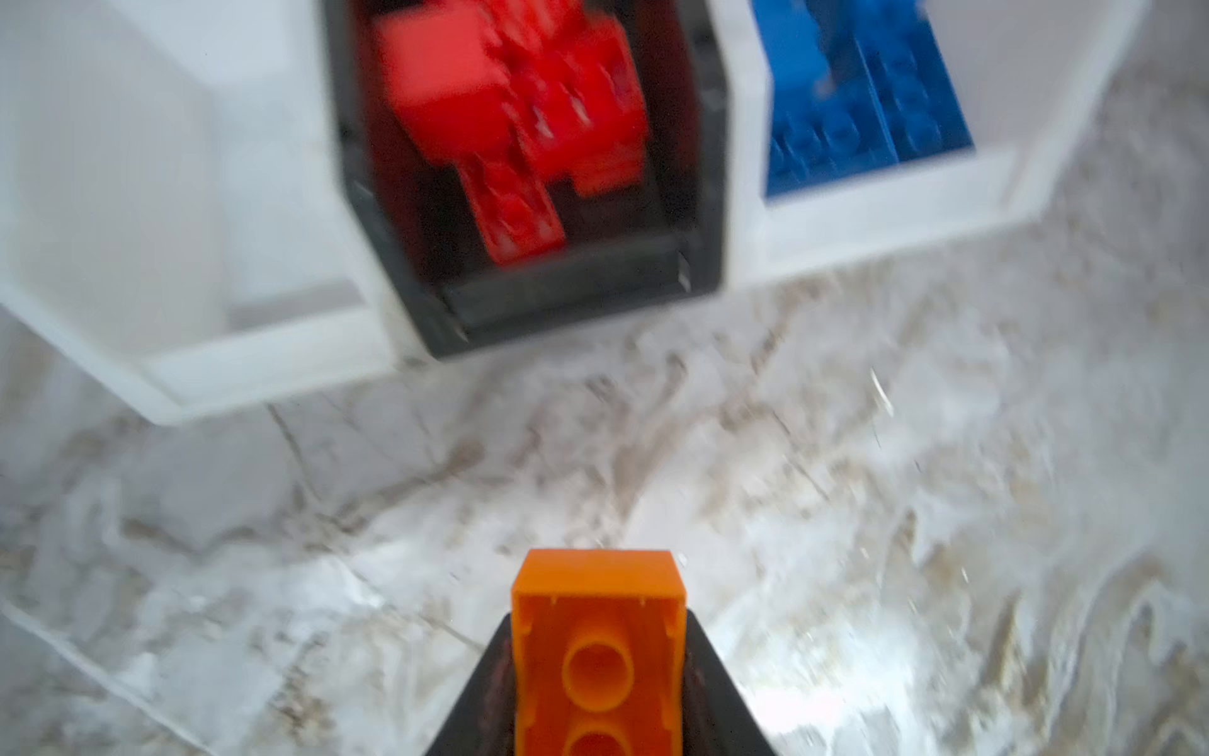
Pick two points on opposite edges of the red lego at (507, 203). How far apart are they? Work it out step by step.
Physical span ≈ 3.2 cm
Edge pixels: (475, 216), (545, 190)
Apparent span = √((545 − 475)² + (216 − 190)²) = 75 px
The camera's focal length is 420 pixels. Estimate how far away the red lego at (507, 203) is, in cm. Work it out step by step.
Distance from the camera = focal length × physical span / apparent span = 420 × 3.2 / 75 = 17.9 cm
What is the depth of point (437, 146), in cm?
17.3
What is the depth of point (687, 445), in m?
0.190
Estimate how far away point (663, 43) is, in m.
0.145
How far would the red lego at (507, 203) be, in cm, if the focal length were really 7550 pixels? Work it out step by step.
Distance from the camera = focal length × physical span / apparent span = 7550 × 3.2 / 75 = 322.1 cm
